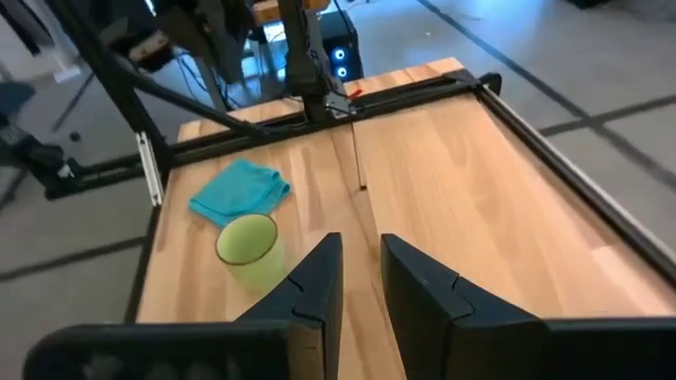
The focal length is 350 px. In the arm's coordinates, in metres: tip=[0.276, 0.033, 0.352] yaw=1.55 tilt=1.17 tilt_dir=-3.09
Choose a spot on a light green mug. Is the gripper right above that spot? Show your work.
Light green mug: pixel (248, 245)
Where the gripper would land: below the picture
Gap right in the picture ≈ -0.188 m
Gap up in the picture ≈ 0.234 m
Picture right, in the arm's axes = (cos(yaw), sin(yaw)) = (cos(1.55), sin(1.55)) = (0.021, 1.000)
Picture up, in the arm's axes = (-sin(yaw), cos(yaw)) = (-1.000, 0.021)
Move = gap right × picture right + gap up × picture up = -0.188 × (0.021, 1.000) + 0.234 × (-1.000, 0.021) = (-0.238, -0.183) m
Goal = tip + move = (0.276, 0.033) + (-0.238, -0.183) = (0.038, -0.150) m
Distance to move = √((-0.238)² + (-0.183)²) = 0.300 m
Lined up (within 0.02 m)? 0.300 ≥ 0.02, so no
